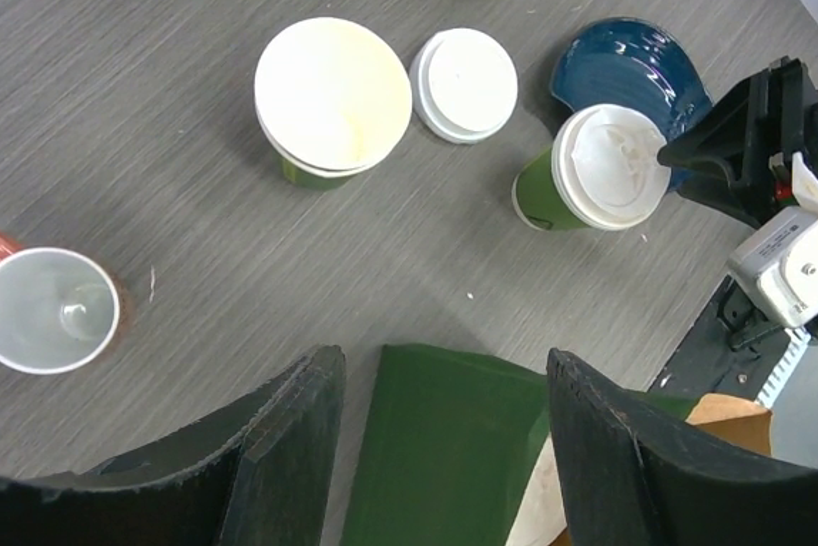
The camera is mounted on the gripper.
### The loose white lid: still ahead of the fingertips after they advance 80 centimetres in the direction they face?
no

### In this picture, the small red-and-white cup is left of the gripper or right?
left

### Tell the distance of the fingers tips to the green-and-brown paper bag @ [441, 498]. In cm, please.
13.0 centimetres

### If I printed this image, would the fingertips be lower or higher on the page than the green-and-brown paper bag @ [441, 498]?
higher

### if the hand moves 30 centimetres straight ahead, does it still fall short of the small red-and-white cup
no

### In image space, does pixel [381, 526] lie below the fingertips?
yes

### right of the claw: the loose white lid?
yes

